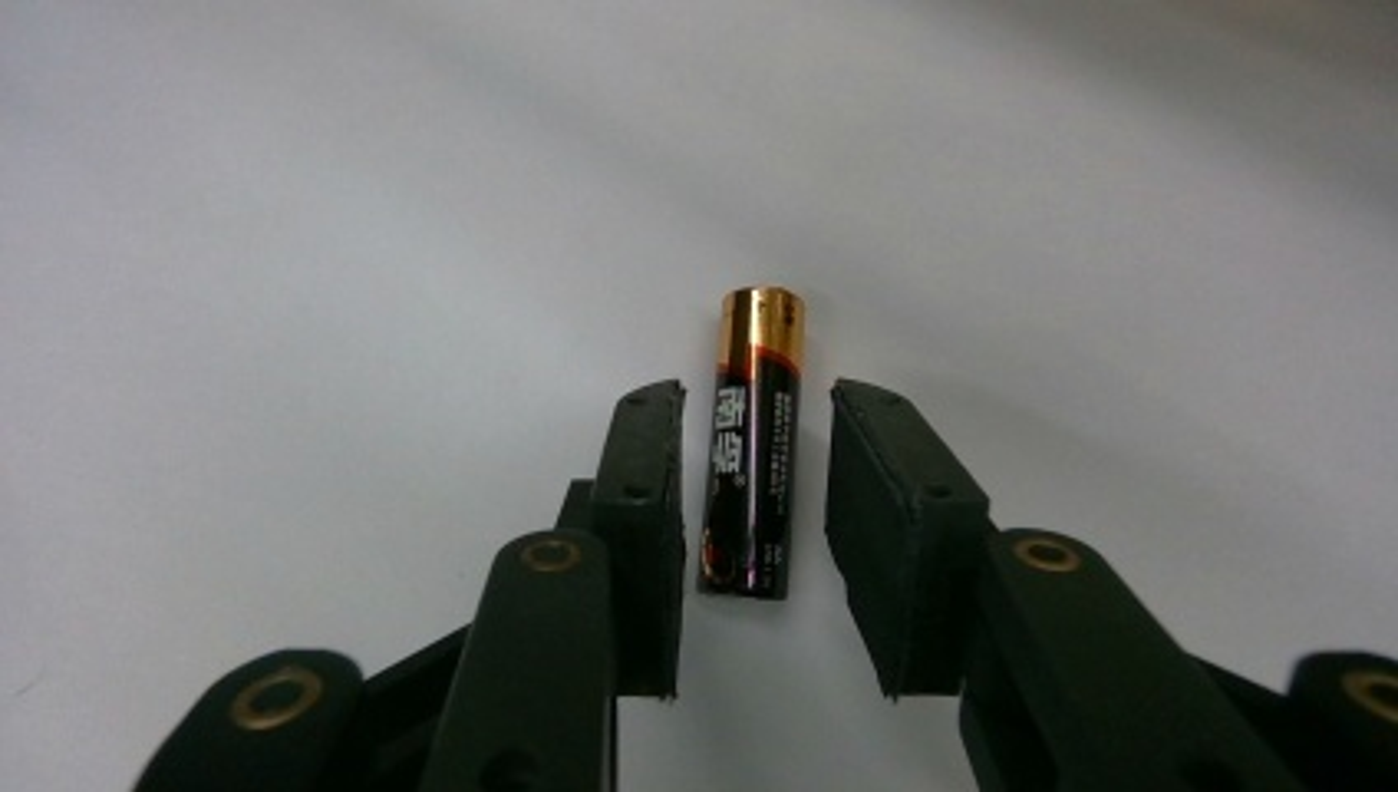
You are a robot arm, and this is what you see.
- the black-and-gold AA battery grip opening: 13mm
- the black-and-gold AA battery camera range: 110mm
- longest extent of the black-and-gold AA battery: 48mm
